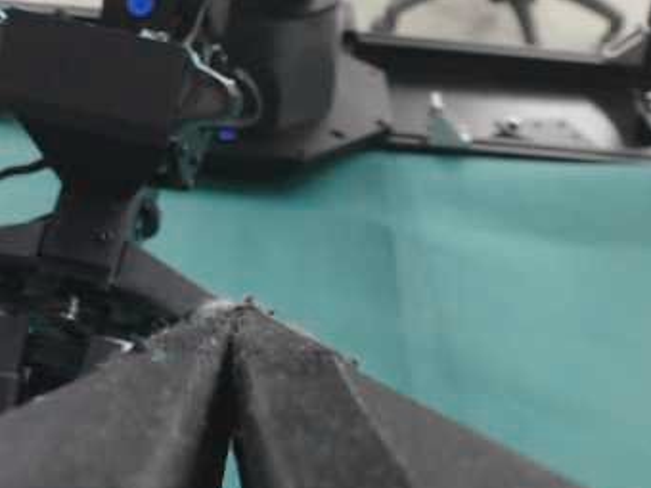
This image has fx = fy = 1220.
Would you say the spot at column 558, row 18 sits under 200 centimeters away from the camera? Return a boolean.

false

Would you say the spot at column 565, row 198 sits under 100 centimeters away from the camera? Return a boolean.

true

Would you say the spot at column 232, row 270 sits under 40 centimeters away from the camera? Return a boolean.

false

Would you say the spot at column 399, row 266 sits under 48 centimeters away from the camera? Return a boolean.

false

Would you say the spot at column 623, row 56 sits under 50 centimeters away from the camera? Return a boolean.

false

Would you say the spot at column 246, row 4 sits under 32 centimeters away from the camera? Return a boolean.

false

From the camera, how far is the spot at column 479, row 420?

It's roughly 55.3 centimeters from the lens.

How far from the spot at column 479, row 420 is the spot at column 623, row 56?

Roughly 43.0 centimeters.

